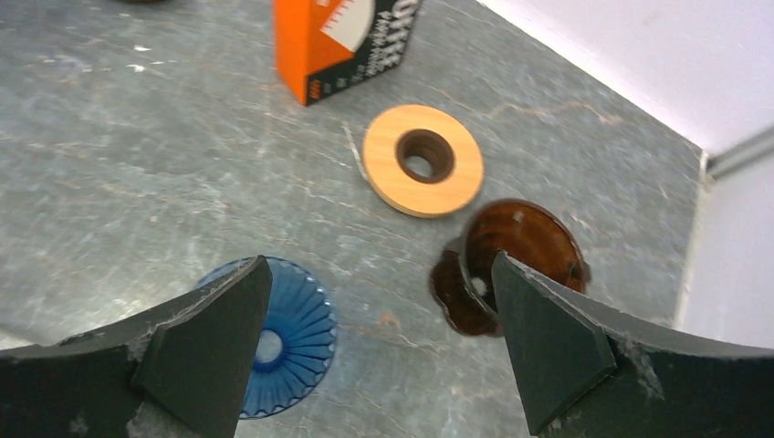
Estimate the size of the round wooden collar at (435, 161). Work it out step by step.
Actual span ≈ 12.0 cm
Edge pixels: (363, 161), (482, 161)
Span in the image = 482 − 363 = 119 px
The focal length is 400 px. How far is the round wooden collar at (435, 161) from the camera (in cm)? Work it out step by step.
Depth = focal length × actual span ÷ span in the image = 400 × 12.0 ÷ 119 = 40.3 cm
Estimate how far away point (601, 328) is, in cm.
8.0
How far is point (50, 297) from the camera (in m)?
0.284
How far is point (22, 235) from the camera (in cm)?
29.6
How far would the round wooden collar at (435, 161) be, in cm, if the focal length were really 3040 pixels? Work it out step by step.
Depth = focal length × actual span ÷ span in the image = 3040 × 12.0 ÷ 119 = 306.6 cm
